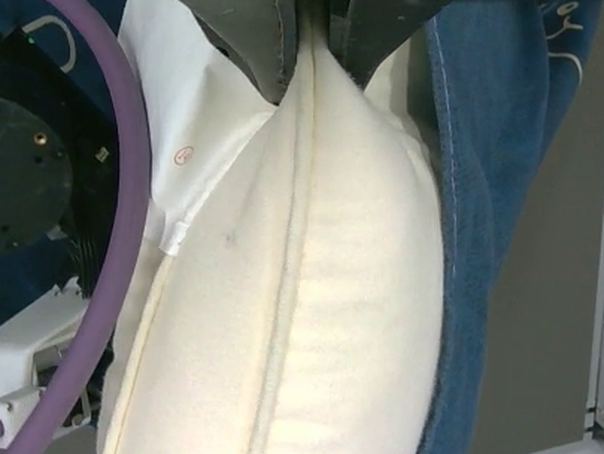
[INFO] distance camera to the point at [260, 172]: 122 millimetres
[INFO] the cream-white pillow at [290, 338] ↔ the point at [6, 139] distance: 122 millimetres
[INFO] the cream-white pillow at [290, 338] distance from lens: 126 millimetres
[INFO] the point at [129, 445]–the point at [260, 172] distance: 67 millimetres
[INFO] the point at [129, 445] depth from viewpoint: 134 millimetres
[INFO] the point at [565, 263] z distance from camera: 644 millimetres
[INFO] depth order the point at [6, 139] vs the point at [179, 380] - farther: the point at [6, 139]
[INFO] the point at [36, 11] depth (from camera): 360 millimetres
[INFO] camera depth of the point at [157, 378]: 132 millimetres
